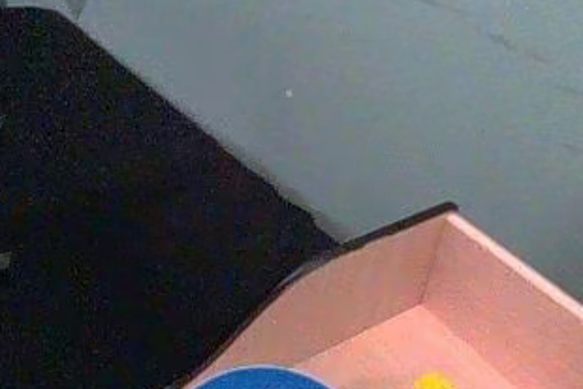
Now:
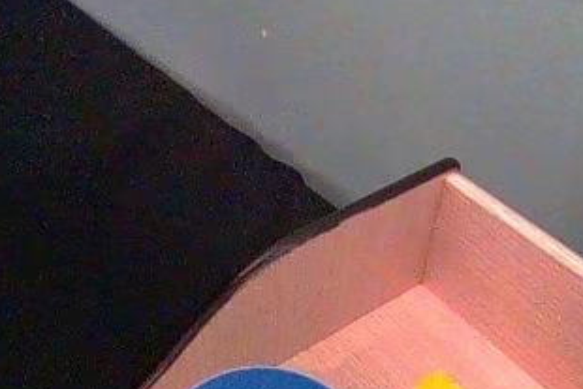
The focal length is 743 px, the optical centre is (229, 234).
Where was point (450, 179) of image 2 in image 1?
[449, 218]
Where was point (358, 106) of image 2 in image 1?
[368, 159]
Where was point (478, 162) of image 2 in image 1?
[469, 211]
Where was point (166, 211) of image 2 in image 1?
[194, 240]
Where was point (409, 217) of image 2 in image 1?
[416, 245]
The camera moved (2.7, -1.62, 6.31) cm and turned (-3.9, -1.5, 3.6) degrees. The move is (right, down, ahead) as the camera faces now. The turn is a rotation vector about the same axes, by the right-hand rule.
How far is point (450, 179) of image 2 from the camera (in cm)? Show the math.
Same point in image 1: (449, 218)
Lens distortion: small
With the camera's turn undone = (449, 218) rotated by (3.9, 1.5, -3.6) degrees = (468, 152)
Shift in y = 152 - 179 = -27 px
Pixels from centre = 152 - 234 = -82 px
Depth = (focal length * move down - pixels from centre * move ahead) / shift = (743 * (-1.62) - (-82) * 6.31) / (-27) = (-1203.66 - (-517.42)) / (-27) = -686.24 / (-27) = 25.4 cm
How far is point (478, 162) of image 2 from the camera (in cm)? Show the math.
Same point in image 1: (469, 211)
Lens distortion: small
With the camera's turn undone = (469, 211) rotated by (3.9, 1.5, -3.6) degrees = (488, 144)
Shift in y = 144 - 162 = -18 px
Pixels from centre = 144 - 234 = -90 px
Depth = (focal length * move down - pixels from centre * move ahead) / shift = (743 * (-1.62) - (-90) * 6.31) / (-18) = (-1203.66 - (-567.9)) / (-18) = -635.76 / (-18) = 35.3 cm
